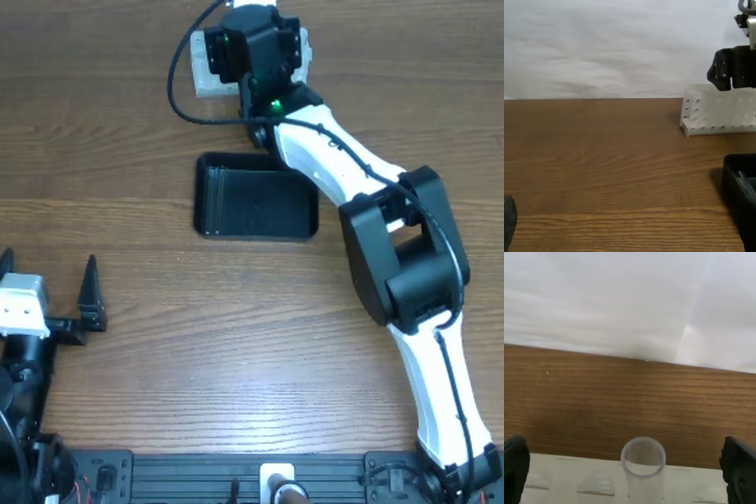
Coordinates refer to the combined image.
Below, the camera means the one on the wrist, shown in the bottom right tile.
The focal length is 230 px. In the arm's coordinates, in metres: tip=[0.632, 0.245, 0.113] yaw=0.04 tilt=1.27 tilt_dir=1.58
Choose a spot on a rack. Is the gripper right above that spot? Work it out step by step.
Rack: at (576, 479)
Going straight down, the gripper lands at: (622, 501)
Offset right in the image: about -0.041 m
Offset up in the image: about 0.016 m
Image right, in the arm's axes = (cos(yaw), sin(yaw)) = (cos(0.04), sin(0.04)) = (0.999, 0.040)
Image up, in the arm's axes = (-sin(yaw), cos(yaw)) = (-0.040, 0.999)
Move = offset right * image right + offset up * image up = -0.041 * (0.999, 0.040) + 0.016 * (-0.040, 0.999) = (-0.042, 0.014) m
Goal = tip + move = (0.632, 0.245) + (-0.042, 0.014) = (0.590, 0.259) m
Length of the move = sqrt((-0.042)^2 + 0.014^2) = 0.044 m
Lined up (within 0.02 m)? 0.044 >= 0.02, so no
